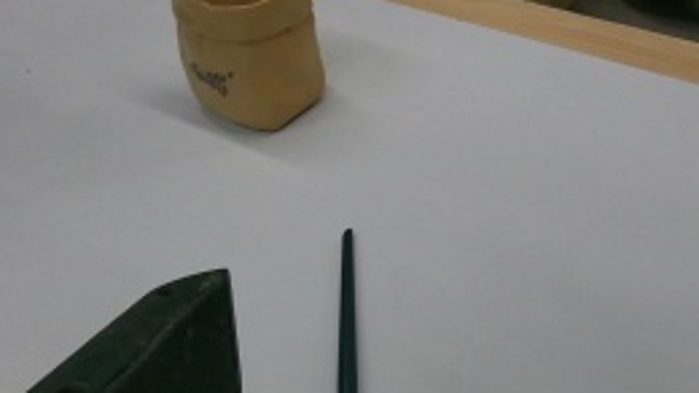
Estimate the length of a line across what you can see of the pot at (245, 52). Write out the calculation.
Physical size ≈ 7.4 cm
Edge pixels: (182, 53), (314, 30)
Size in pixels = sqrt((314 - 182)^2 + (53 - 30)^2) = 134 px
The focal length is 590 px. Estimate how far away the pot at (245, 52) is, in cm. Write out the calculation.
Distance from the camera = focal length * physical size / size in pixels = 590 * 7.4 / 134 = 32.6 cm
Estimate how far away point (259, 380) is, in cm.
23.4
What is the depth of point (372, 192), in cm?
30.9
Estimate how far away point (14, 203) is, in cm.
30.7
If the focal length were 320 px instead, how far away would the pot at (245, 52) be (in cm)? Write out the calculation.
Distance from the camera = focal length * physical size / size in pixels = 320 * 7.4 / 134 = 17.7 cm
